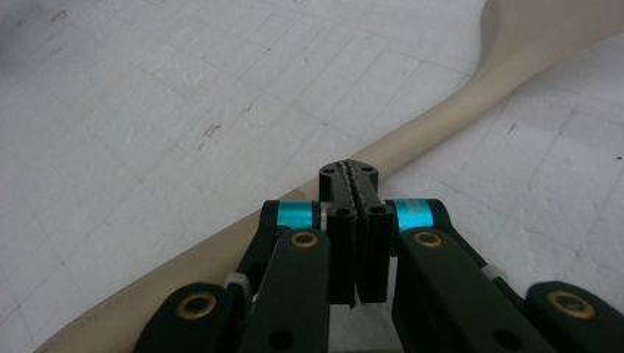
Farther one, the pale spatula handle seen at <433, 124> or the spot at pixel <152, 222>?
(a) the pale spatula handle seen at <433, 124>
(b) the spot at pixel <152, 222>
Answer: (b) the spot at pixel <152, 222>
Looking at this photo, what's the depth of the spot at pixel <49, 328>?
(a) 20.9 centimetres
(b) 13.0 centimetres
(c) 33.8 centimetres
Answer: (b) 13.0 centimetres
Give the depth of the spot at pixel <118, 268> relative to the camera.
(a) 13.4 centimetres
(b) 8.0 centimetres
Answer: (a) 13.4 centimetres
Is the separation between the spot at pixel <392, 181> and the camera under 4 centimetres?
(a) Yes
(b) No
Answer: (b) No
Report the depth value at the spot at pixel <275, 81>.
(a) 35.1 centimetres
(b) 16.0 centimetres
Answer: (b) 16.0 centimetres
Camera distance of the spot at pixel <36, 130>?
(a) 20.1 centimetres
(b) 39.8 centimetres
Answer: (a) 20.1 centimetres
